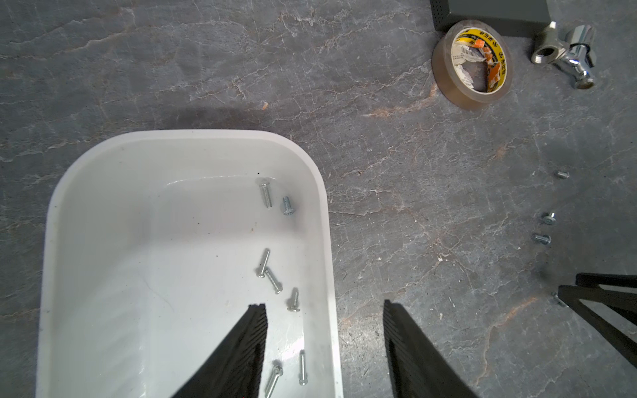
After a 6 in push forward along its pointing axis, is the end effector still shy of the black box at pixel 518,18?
Yes.
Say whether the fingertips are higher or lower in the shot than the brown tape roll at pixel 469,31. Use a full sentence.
The fingertips are lower in the shot.
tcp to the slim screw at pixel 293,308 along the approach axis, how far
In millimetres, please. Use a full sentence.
In the gripper's forward direction, the gap from the tips to the slim screw at pixel 293,308 measures 72 mm.
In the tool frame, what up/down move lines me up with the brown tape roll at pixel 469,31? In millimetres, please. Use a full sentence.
The gripper's vertical error to the brown tape roll at pixel 469,31, expressed in its own frame, is 132 mm up.
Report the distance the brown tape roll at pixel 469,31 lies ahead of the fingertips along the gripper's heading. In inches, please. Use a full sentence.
The gripper's remaining advance to be level with the brown tape roll at pixel 469,31 is 10.3 in.
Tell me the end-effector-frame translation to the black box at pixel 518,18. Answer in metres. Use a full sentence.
The fingertips will meet the black box at pixel 518,18 after a gripper-frame move of 0.248 m to the right, 0.146 m up and 0.279 m forward.
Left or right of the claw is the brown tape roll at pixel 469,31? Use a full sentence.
The brown tape roll at pixel 469,31 lies to the gripper's right.
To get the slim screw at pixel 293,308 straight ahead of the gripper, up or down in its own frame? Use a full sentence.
In the gripper frame, the vertical direction toward the slim screw at pixel 293,308 is down.
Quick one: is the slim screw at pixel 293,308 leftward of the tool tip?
Yes.
